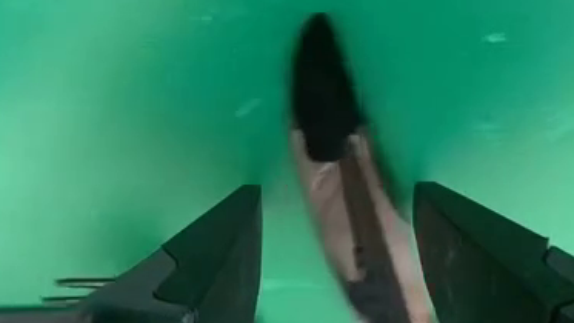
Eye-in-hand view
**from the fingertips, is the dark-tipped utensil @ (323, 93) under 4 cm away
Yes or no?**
Yes

